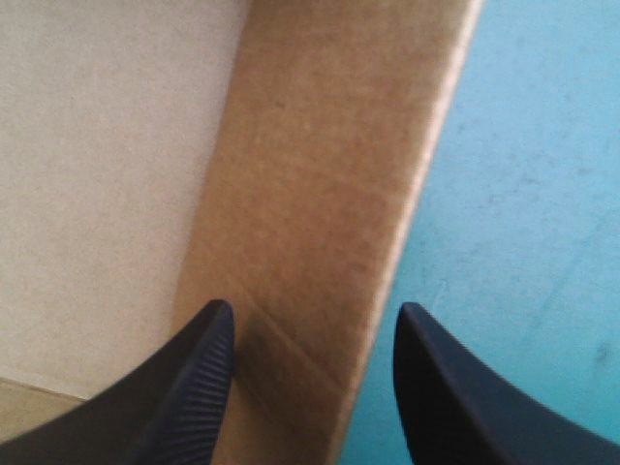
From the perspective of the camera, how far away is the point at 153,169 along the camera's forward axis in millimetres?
189

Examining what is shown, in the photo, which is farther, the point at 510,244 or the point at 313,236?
the point at 510,244

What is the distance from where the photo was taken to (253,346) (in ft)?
0.412

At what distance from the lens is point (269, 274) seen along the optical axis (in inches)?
4.92

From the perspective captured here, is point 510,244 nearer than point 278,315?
No

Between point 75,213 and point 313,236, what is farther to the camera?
point 75,213

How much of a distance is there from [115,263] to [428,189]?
129mm

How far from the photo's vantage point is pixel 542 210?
0.191m

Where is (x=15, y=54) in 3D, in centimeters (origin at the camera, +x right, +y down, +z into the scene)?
(-11.1, -5.9, 18.4)

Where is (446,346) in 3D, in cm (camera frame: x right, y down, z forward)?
(2.7, 2.7, 9.6)

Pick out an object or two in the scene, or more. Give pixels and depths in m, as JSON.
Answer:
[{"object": "wall", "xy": [320, 194], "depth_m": 0.111}]

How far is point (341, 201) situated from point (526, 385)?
0.150 meters

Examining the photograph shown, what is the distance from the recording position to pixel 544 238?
0.193 m

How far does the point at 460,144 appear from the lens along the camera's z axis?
0.616 ft

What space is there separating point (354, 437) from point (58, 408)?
12.4 cm

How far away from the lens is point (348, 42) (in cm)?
11.0

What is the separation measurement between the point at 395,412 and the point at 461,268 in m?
0.068

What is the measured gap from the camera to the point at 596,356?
0.654ft
